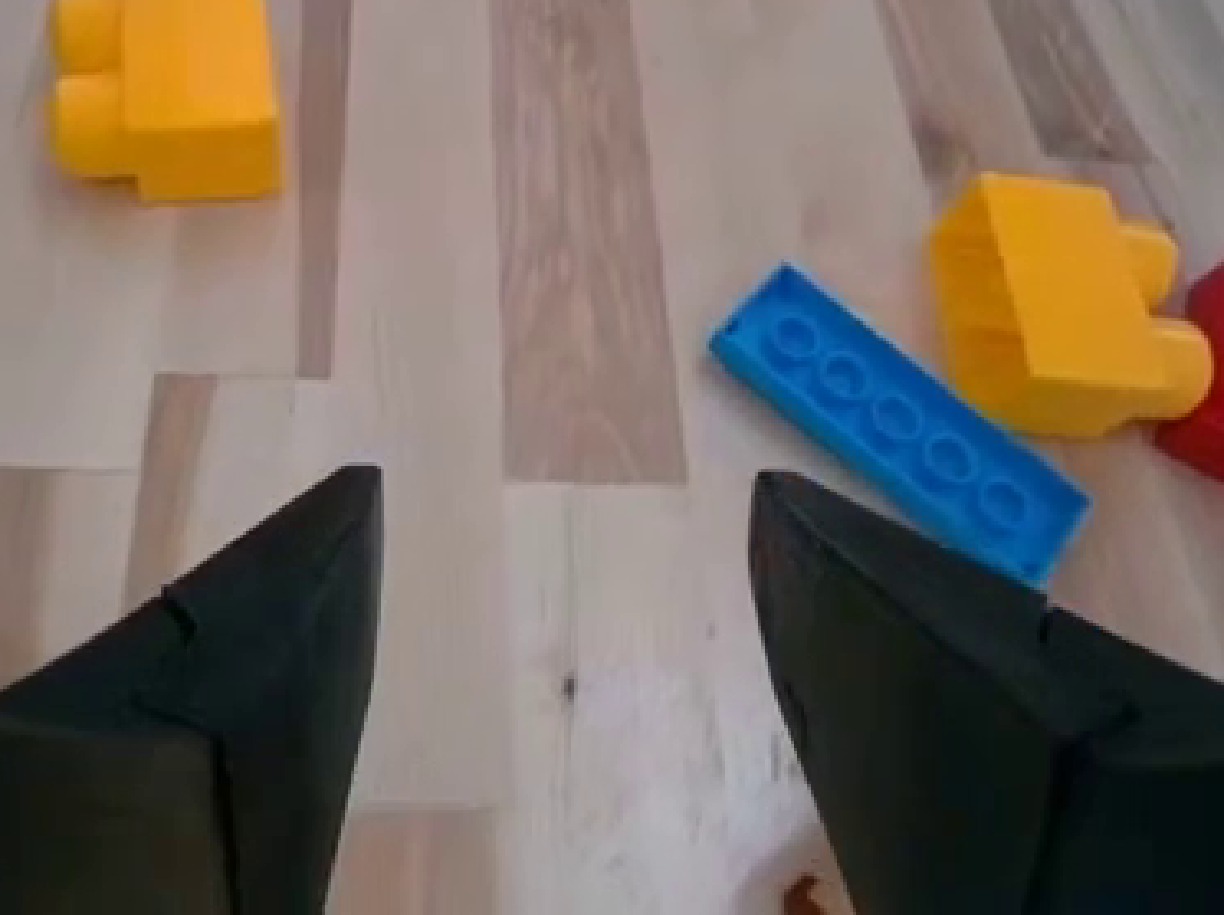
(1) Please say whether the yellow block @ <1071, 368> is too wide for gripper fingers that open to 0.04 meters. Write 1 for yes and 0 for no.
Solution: 1
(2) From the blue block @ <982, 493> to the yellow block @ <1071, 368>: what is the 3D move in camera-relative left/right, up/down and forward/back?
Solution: 0.022 meters to the right / 0.031 meters up / 0.000 meters forward
